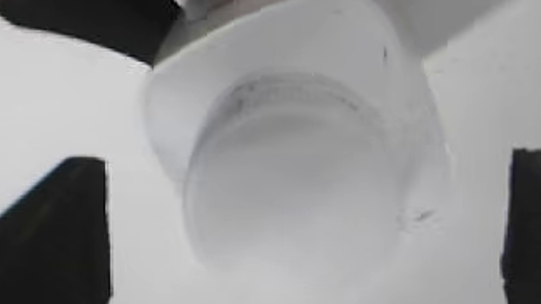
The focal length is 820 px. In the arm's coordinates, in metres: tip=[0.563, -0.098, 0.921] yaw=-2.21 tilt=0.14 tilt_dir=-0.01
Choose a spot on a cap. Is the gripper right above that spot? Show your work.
Cap: at (289, 172)
Where the gripper would land: (319, 133)
Offset right in the image ≈ -0.005 m
Offset up in the image ≈ -0.006 m
Image right, in the arm's axes = (cos(yaw), sin(yaw)) = (cos(-2.21), sin(-2.21)) = (-0.597, -0.803)
Image up, in the arm's axes = (-sin(yaw), cos(yaw)) = (0.803, -0.597)
Move = offset right × image right + offset up × image up = -0.005 × (-0.597, -0.803) + (-0.006) × (0.803, -0.597) = (-0.002, 0.008) m
Target = tip + move = (0.563, -0.098) + (-0.002, 0.008) = (0.561, -0.090) m
Length of the move = √((-0.002)² + 0.008²) = 0.008 m
Lined up (within 0.02 m)? 0.008 < 0.02, so yes
